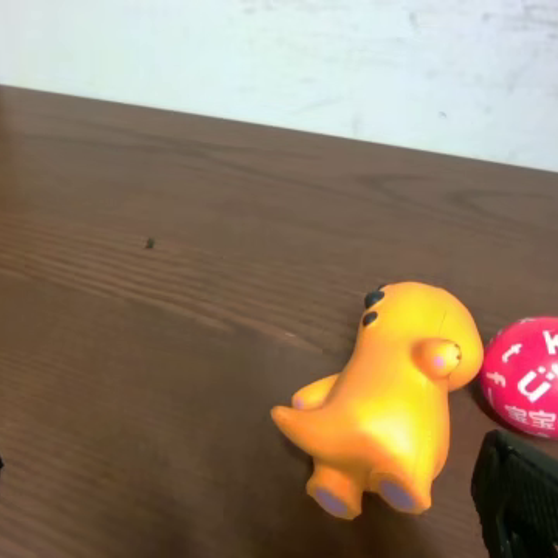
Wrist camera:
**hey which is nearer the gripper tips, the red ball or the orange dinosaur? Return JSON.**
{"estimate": "orange dinosaur"}

